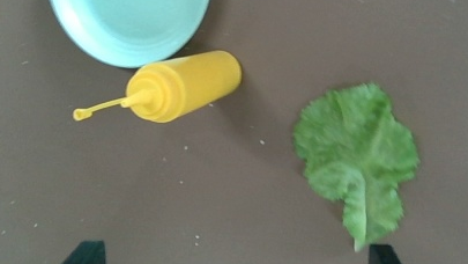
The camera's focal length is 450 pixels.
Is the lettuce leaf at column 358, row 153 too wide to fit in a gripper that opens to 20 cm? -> no
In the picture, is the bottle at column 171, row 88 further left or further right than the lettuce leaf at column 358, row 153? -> left
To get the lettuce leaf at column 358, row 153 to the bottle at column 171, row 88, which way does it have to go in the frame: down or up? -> up
